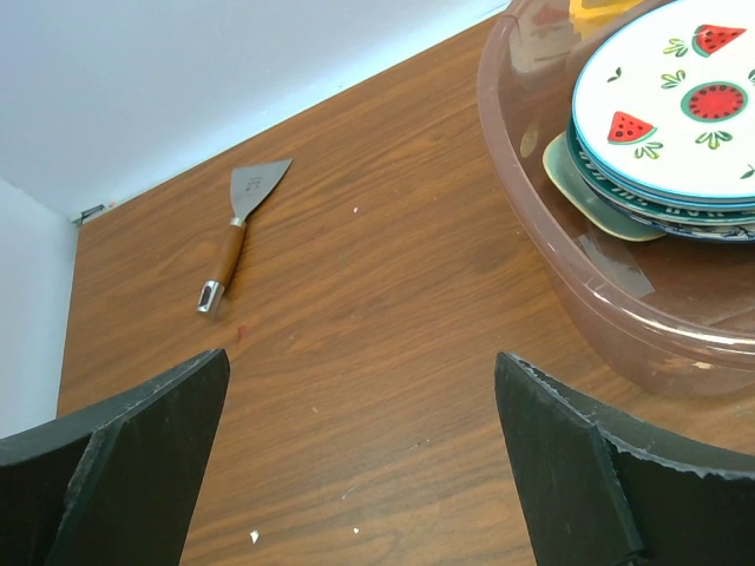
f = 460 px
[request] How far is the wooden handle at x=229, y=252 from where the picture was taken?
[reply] roughly 50.5cm
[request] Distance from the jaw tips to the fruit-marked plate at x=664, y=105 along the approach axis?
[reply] roughly 25.7cm
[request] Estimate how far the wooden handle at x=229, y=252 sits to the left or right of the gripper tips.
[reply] left 16.1cm
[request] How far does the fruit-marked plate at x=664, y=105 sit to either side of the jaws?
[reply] right 22.7cm
